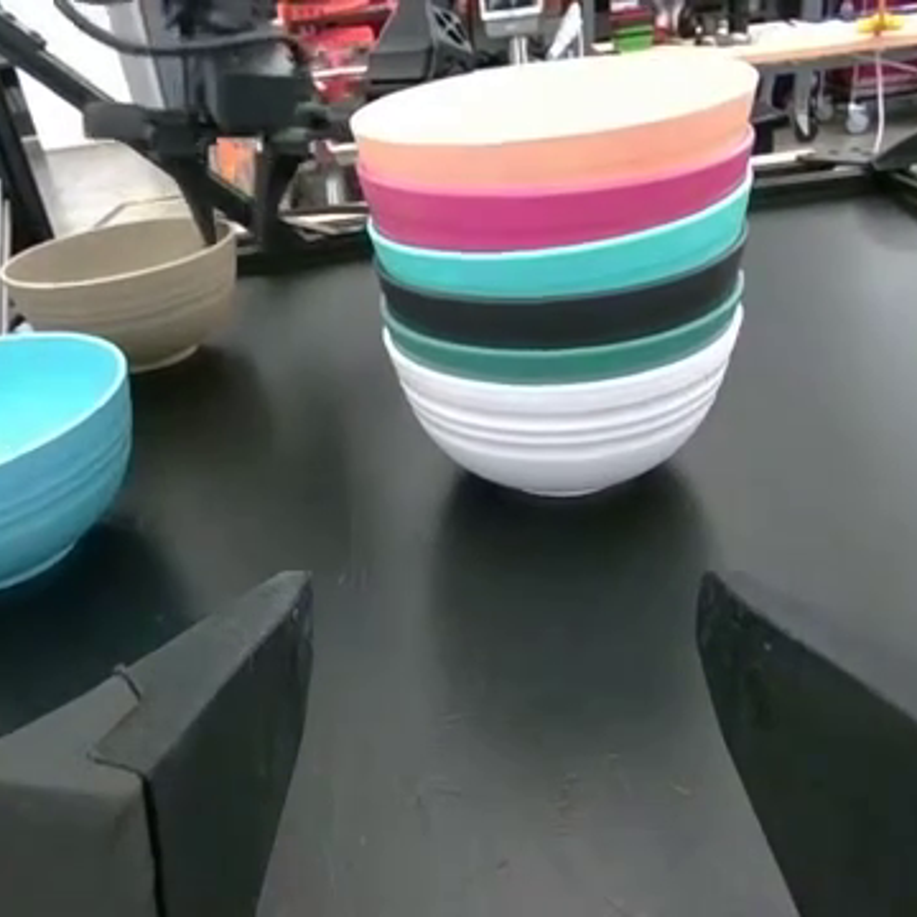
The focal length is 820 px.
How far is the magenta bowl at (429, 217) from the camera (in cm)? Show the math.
Real size ≈ 12.5 cm
Edge pixels: (370, 213), (738, 184)
Apparent size = sqrt((738 - 370)^2 + (213 - 184)^2) = 369 px
Depth = focal length * real size / apparent size = 820 * 12.5 / 369 = 27.8 cm
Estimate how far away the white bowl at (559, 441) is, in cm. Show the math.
Real size ≈ 11.4 cm
Edge pixels: (419, 418), (714, 397)
Apparent size = sqrt((714 - 419)^2 + (418 - 397)^2) = 296 px
Depth = focal length * real size / apparent size = 820 * 11.4 / 296 = 31.6 cm
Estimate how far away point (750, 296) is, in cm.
53.8
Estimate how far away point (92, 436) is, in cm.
33.3
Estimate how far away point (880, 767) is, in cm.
6.9
